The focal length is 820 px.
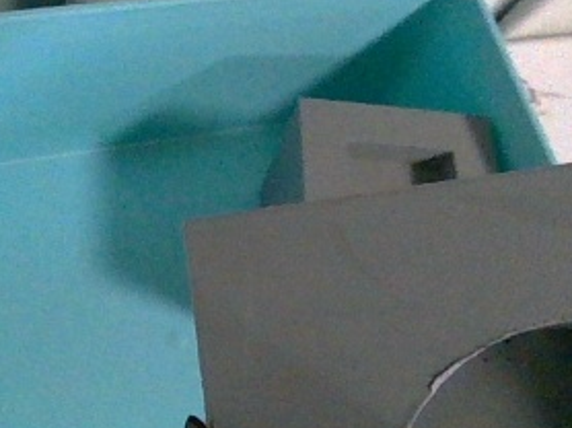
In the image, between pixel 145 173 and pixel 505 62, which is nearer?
pixel 505 62

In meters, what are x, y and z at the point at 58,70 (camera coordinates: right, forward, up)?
(-0.100, 0.358, 0.063)

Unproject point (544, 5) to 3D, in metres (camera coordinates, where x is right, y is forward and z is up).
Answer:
(0.148, 0.498, 0.120)

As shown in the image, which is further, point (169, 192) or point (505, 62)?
point (169, 192)

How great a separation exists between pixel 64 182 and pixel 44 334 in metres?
0.082

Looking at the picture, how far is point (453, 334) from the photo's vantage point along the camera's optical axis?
0.100m

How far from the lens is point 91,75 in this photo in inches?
14.50

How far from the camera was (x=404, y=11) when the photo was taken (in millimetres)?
403

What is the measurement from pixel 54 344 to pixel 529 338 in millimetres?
295

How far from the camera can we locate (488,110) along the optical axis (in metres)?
0.389

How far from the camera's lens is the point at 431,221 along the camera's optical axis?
4.12 inches

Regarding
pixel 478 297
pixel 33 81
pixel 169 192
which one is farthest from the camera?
pixel 169 192

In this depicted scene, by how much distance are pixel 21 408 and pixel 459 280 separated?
293 millimetres

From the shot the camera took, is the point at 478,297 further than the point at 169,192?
No

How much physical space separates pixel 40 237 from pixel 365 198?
1.030ft

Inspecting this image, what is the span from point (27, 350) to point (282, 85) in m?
0.182

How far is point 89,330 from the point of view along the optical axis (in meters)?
0.375

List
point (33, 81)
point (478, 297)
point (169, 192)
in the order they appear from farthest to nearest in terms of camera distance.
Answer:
point (169, 192) → point (33, 81) → point (478, 297)

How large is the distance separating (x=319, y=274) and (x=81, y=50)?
0.278 meters

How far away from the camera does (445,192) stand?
10.6cm

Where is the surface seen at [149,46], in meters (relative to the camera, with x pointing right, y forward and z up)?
(-0.061, 0.365, 0.074)

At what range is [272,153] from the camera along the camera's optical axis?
0.445 meters

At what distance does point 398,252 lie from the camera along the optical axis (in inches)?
4.05
